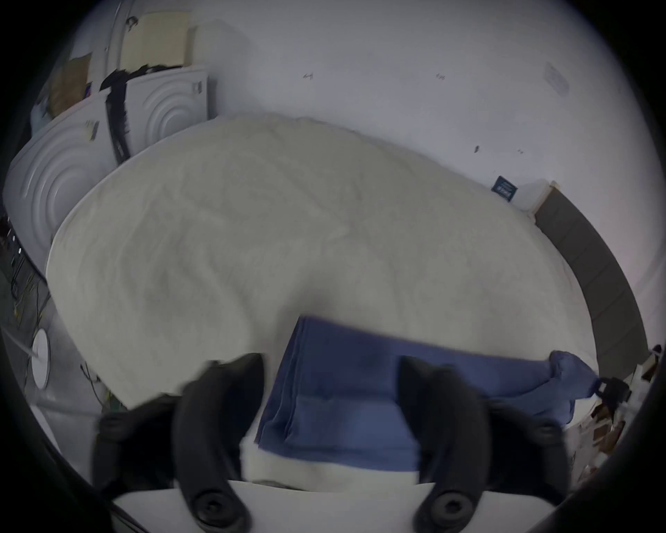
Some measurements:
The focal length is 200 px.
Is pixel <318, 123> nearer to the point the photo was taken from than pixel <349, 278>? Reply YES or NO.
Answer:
NO
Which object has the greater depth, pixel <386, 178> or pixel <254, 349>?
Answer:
pixel <386, 178>
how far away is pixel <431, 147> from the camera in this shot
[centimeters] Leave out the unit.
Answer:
86.0
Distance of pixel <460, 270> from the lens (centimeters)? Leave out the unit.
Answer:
30.8
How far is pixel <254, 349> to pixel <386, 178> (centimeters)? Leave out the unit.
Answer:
48.5
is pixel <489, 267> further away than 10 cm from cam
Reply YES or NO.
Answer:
YES
